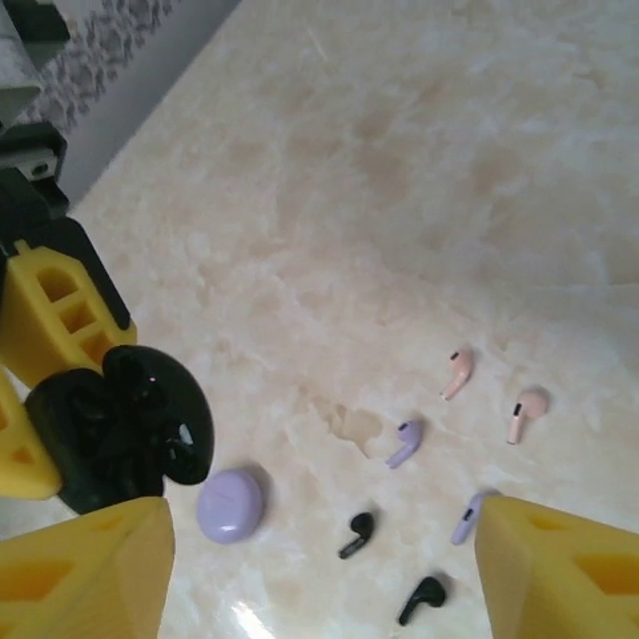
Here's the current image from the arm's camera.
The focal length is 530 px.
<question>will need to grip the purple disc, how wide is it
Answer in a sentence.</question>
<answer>I'd say 1.9 inches.</answer>
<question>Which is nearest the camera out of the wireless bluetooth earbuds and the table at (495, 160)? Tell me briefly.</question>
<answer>Going with the wireless bluetooth earbuds.</answer>
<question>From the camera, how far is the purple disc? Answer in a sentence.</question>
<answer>It's roughly 13.7 inches from the lens.</answer>
